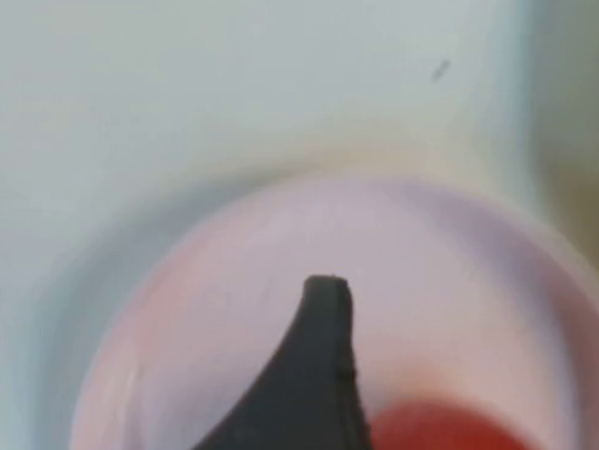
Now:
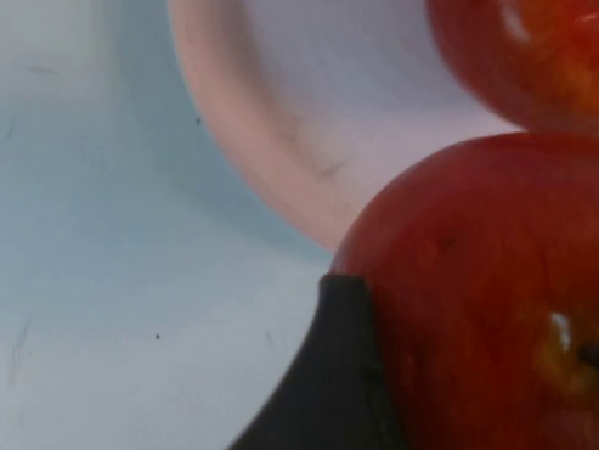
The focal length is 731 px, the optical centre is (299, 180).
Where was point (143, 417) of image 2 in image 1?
out of view
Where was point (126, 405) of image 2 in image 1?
out of view
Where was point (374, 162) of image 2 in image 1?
out of view
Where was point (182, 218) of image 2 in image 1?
out of view
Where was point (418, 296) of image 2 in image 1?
moved
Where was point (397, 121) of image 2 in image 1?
out of view
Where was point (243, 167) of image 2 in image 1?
out of view
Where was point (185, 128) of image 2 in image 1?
out of view
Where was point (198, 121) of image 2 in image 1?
out of view
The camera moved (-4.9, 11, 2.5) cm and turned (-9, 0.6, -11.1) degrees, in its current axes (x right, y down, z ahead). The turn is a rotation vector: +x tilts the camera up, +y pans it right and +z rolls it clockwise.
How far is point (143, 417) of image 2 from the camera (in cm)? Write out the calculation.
Match in image 1: out of view, so can't triangulate
Depth by eye ≈ 27.2 cm
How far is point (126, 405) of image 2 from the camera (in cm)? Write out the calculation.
Match in image 1: out of view, so can't triangulate
Depth by eye ≈ 27.2 cm
